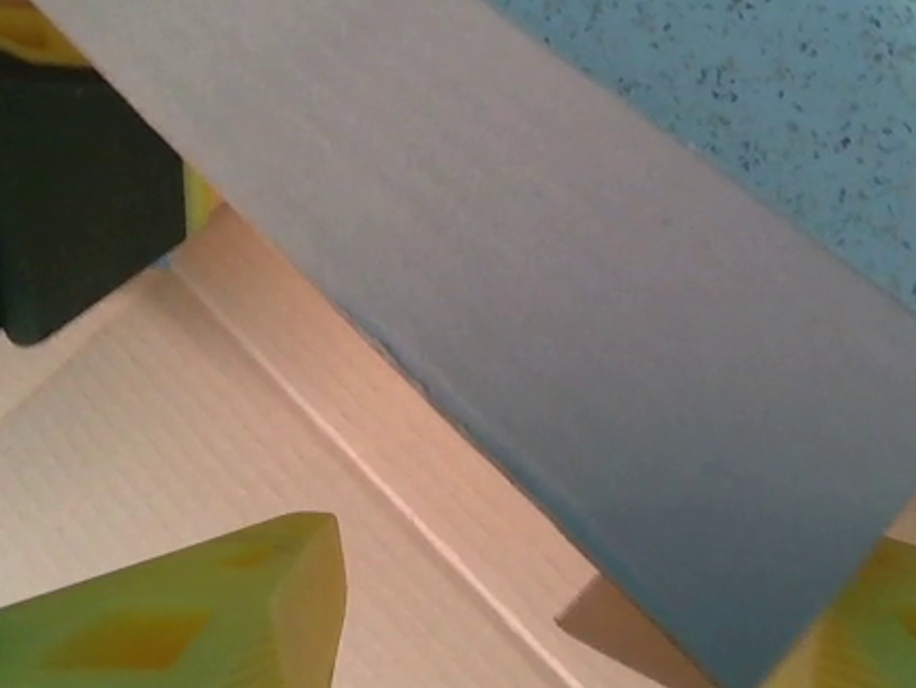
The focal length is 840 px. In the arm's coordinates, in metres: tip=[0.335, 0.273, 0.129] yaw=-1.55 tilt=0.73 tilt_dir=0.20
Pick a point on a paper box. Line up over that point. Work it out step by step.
Paper box: pixel (601, 394)
Spot straight below the gripper: (617, 506)
Offset right in the image ≈ 0.009 m
Offset up in the image ≈ 0.016 m
Image right, in the arm's axes = (cos(yaw), sin(yaw)) = (cos(-1.55), sin(-1.55)) = (0.021, -1.000)
Image up, in the arm's axes = (-sin(yaw), cos(yaw)) = (1.000, 0.021)
Move = offset right × image right + offset up × image up = 0.009 × (0.021, -1.000) + 0.016 × (1.000, 0.021) = (0.016, -0.009) m
New position = tip + move = (0.335, 0.273) + (0.016, -0.009) = (0.351, 0.264) m
Distance to move = √(0.016² + (-0.009)²) = 0.018 m
Lined up before moving (within 0.02 m)? 0.018 < 0.02, so yes
